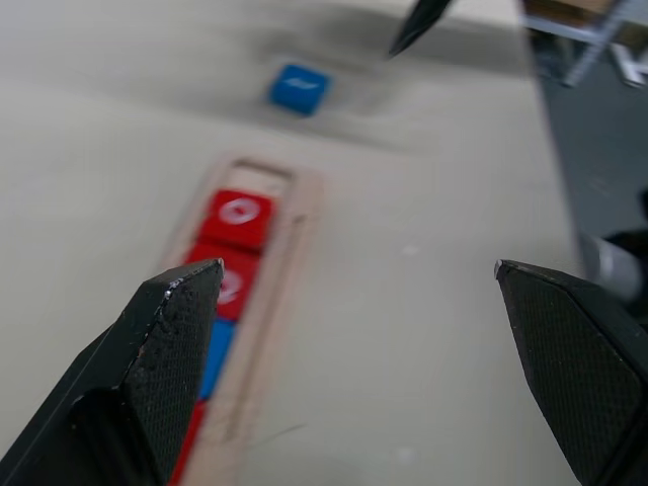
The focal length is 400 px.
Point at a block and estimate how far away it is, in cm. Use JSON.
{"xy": [300, 88], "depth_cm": 24.0}
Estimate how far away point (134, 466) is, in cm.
6.1
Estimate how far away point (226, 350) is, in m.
0.158
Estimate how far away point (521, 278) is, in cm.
8.9
